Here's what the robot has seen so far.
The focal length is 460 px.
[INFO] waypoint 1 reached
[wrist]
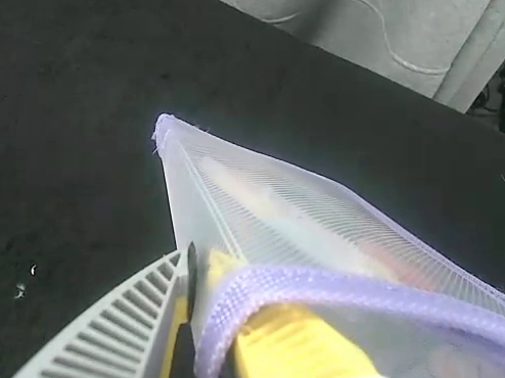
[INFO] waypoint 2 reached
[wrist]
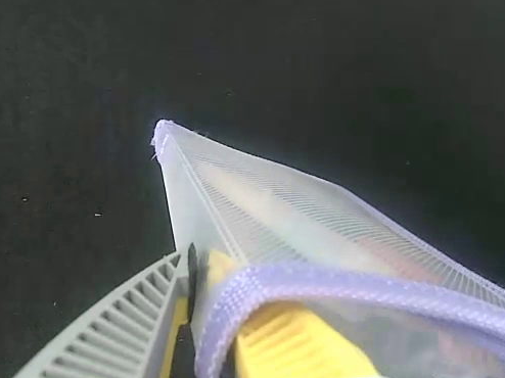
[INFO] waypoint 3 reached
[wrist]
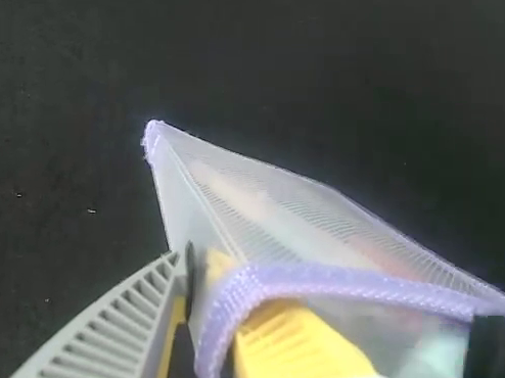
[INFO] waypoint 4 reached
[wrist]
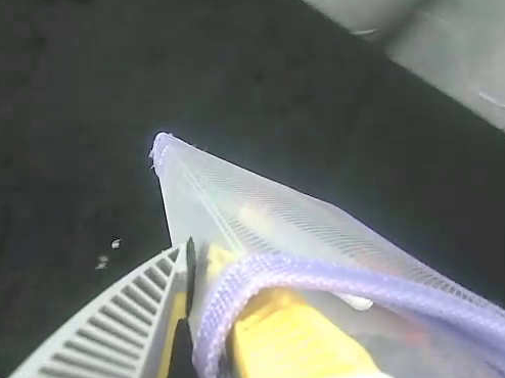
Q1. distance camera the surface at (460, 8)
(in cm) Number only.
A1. 51.7

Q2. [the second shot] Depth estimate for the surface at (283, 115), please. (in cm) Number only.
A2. 33.1

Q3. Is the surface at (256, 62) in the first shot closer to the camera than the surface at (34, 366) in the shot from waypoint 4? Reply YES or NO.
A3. NO

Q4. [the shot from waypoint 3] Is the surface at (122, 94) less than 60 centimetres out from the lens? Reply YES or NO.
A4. YES

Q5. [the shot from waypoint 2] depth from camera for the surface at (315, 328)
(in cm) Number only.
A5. 9.9

